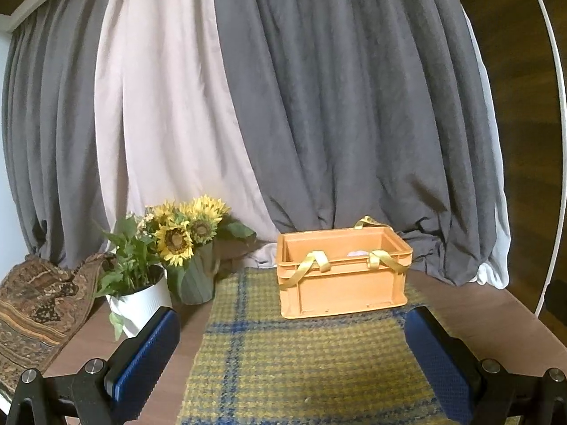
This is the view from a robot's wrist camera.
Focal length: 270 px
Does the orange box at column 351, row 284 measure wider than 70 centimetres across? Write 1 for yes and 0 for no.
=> 0
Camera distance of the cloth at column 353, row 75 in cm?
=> 59.7 centimetres
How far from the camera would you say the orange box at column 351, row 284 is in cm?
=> 56.4 centimetres
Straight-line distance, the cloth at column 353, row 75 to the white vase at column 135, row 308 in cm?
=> 71.2 centimetres
